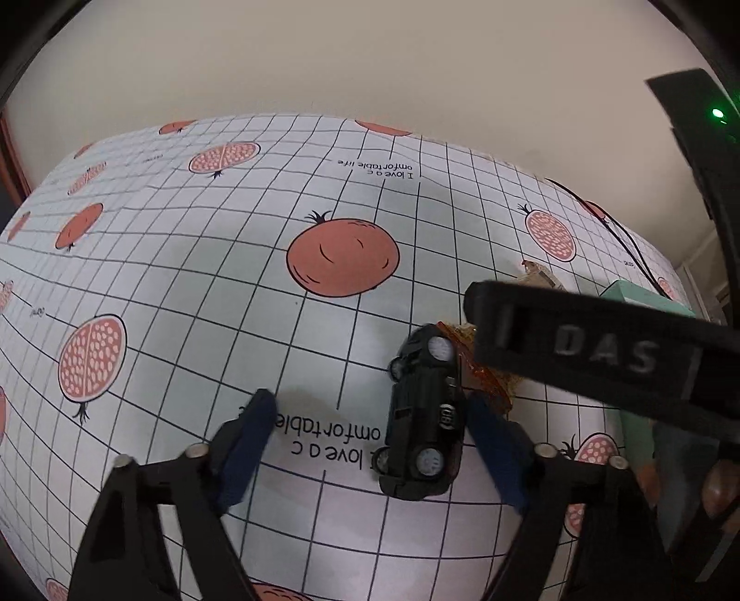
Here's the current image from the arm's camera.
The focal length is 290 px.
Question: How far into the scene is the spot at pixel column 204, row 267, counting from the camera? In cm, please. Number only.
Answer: 15.3

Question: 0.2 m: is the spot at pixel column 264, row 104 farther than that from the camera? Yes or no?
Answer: Yes

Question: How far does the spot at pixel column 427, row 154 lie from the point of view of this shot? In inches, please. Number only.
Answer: 9.9

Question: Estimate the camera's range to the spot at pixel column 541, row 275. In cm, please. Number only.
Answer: 14.8

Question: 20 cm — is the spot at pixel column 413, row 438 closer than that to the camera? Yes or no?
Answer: Yes

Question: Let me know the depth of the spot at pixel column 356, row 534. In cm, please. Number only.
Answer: 9.6

